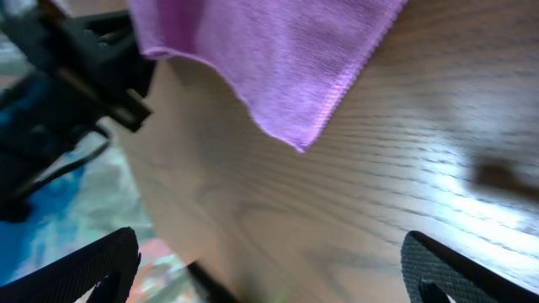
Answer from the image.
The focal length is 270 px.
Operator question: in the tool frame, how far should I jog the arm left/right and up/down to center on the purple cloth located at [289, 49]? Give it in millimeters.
right by 11 mm and up by 60 mm
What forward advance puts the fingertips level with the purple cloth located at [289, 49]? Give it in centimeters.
approximately 7.9 cm
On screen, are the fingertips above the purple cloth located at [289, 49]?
no
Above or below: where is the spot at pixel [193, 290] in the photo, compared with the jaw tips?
below
